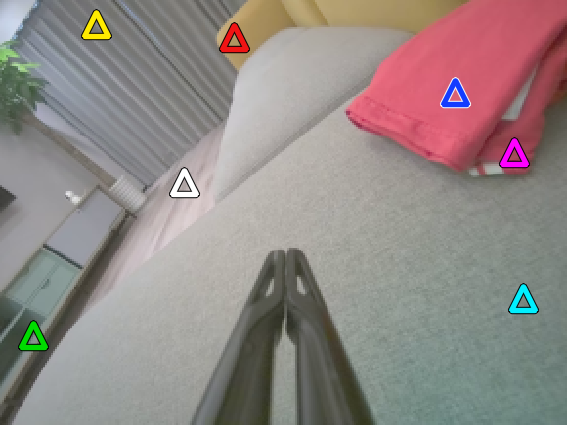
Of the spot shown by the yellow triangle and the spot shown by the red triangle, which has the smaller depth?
Comparing how far the spot shown by the yellow triangle and the spot shown by the red triangle are from the camera, the nearer is the spot shown by the red triangle.
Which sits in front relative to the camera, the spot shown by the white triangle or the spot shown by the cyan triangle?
Comparing the spot shown by the white triangle and the spot shown by the cyan triangle, the smaller distance from the camera belongs to the spot shown by the cyan triangle.
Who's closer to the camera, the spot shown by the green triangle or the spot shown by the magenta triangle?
Between the spot shown by the green triangle and the spot shown by the magenta triangle, the one that comes first in depth is the spot shown by the magenta triangle.
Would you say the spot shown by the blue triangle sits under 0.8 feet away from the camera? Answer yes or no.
yes
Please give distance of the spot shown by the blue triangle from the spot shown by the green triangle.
The spot shown by the blue triangle and the spot shown by the green triangle sit about 8.2 feet from each other.
